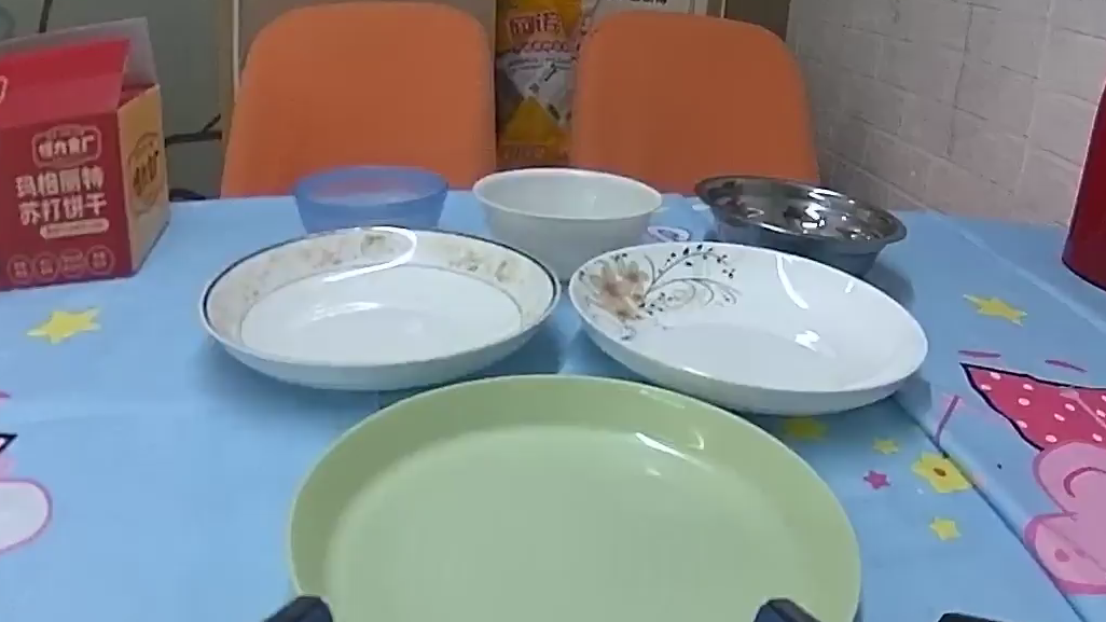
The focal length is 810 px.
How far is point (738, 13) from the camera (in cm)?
144.3
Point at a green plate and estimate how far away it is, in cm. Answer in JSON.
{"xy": [550, 563], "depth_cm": 26.1}
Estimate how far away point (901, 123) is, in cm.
109.7
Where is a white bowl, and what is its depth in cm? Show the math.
Pixel: (730, 325)
Edges: (570, 293), (921, 363)
Apparent size = sqrt((921 - 570)^2 + (363 - 293)^2) = 358 px
Actual size: about 17.7 cm
Depth = focal length * actual size / apparent size = 810 * 17.7 / 358 = 40.0 cm
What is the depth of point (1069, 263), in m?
0.626
